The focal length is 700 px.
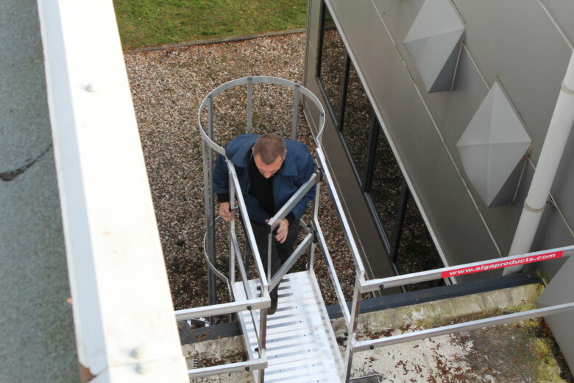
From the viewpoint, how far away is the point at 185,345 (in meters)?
5.17

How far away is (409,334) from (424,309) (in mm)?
1099

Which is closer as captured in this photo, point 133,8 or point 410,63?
point 410,63

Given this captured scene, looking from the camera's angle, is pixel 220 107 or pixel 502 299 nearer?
pixel 502 299

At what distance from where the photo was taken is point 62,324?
7.49 ft

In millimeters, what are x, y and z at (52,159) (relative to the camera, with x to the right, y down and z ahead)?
(-889, -121, 2650)

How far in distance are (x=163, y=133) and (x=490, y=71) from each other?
7.60 metres

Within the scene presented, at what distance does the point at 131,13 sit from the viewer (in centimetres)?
1495

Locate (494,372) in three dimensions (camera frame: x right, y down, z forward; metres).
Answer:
(1.52, 1.33, 5.13)

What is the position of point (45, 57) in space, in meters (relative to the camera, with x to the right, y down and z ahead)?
(-0.96, -0.53, 2.77)

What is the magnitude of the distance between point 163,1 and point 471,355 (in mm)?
12135

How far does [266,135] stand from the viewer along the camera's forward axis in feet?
17.2

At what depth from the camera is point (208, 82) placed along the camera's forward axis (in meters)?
13.4

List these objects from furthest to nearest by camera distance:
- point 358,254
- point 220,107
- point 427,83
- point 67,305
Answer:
point 220,107 → point 427,83 → point 358,254 → point 67,305

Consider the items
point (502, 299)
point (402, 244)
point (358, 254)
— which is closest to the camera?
point (358, 254)

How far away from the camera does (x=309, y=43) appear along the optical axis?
39.5 feet

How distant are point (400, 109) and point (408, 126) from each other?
0.26m

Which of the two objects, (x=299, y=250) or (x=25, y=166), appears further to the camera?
(x=299, y=250)

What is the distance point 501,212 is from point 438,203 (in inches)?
55.4

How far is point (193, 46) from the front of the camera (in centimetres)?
1419

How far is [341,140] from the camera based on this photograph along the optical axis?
1088cm

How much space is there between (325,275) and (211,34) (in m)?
6.33

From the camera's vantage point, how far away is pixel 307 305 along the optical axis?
590cm
